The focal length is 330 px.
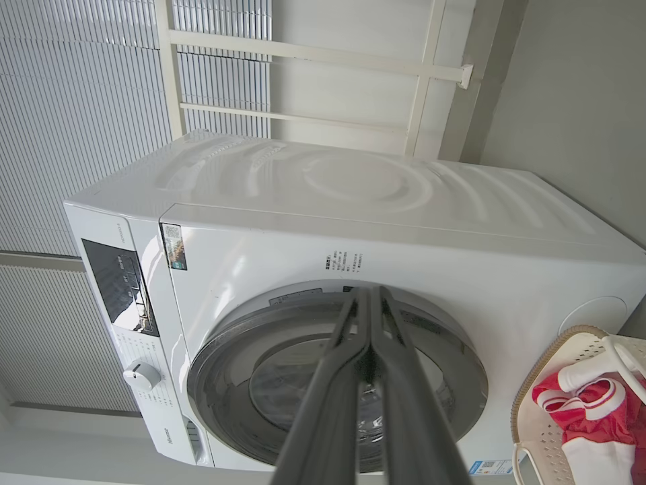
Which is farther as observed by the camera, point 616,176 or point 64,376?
point 64,376

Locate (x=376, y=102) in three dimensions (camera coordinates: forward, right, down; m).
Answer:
(1.191, 0.197, -0.515)

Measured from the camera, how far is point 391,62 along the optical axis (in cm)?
106.5

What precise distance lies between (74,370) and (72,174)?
1235mm

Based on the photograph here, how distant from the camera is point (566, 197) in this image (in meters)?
0.608

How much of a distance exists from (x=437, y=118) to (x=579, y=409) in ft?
3.338

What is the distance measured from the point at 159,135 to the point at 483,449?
4.747 ft

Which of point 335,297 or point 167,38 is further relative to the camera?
point 167,38

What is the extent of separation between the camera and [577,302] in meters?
0.443

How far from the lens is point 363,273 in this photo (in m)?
0.445

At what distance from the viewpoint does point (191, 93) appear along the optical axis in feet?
4.049

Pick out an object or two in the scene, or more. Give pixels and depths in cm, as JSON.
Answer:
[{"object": "clothes", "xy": [602, 411], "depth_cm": 38.7}, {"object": "machine", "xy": [366, 195], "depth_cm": 54.4}]

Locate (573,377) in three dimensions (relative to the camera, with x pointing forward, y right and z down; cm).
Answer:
(43.3, 36.0, 19.5)

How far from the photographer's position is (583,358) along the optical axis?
44.2cm

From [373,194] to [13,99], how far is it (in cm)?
153.3

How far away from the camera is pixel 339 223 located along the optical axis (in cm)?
45.5

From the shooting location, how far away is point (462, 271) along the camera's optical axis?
431mm

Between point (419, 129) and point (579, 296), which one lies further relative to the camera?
point (419, 129)
